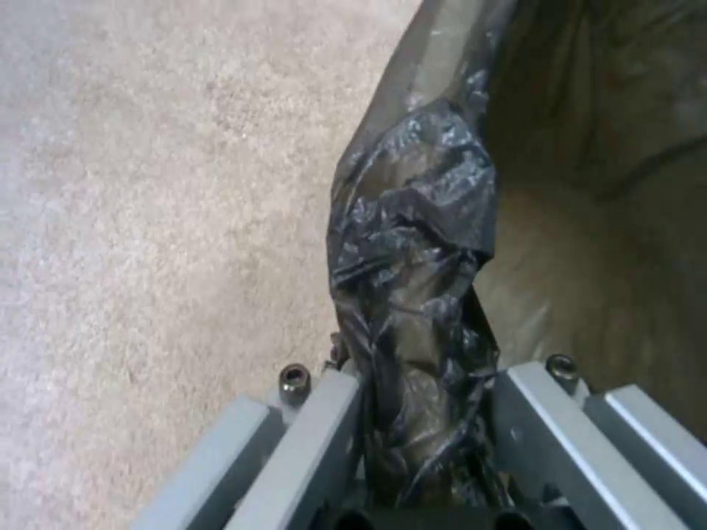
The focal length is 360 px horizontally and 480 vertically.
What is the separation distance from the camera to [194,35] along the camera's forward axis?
1.278ft
